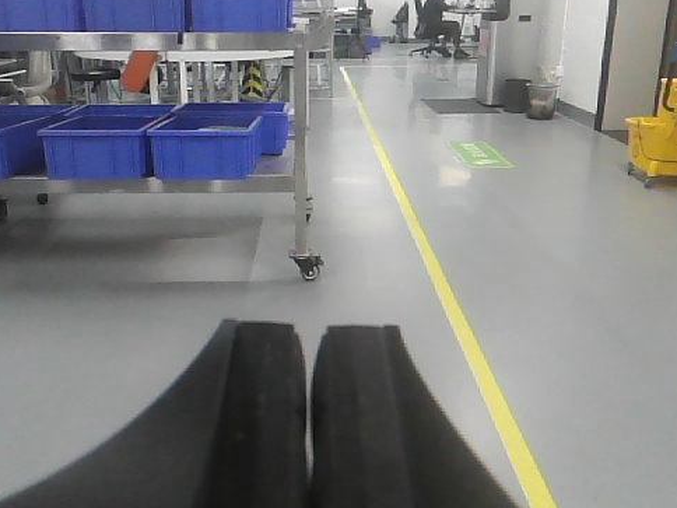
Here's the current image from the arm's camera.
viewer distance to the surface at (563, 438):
1682 mm
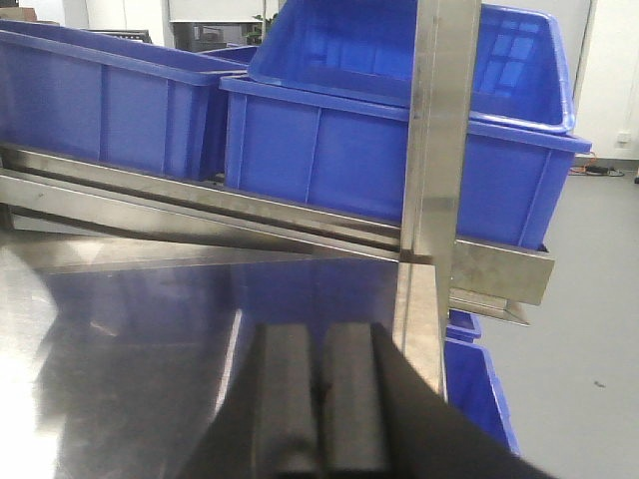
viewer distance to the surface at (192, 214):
655 mm
